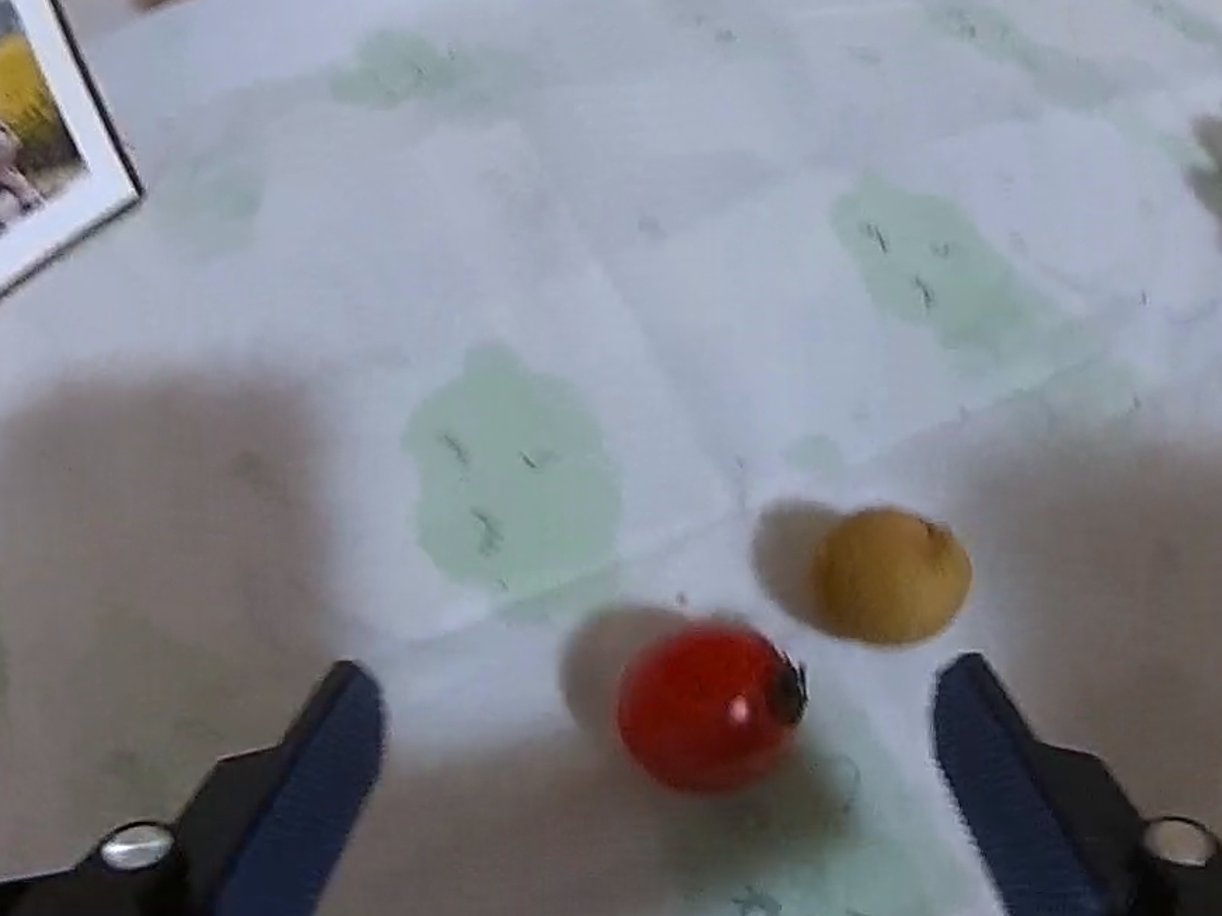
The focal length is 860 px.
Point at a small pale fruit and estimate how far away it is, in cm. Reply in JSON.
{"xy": [888, 574], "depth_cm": 14.4}
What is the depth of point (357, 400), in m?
0.195
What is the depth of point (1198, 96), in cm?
29.0
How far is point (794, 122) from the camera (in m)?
0.260
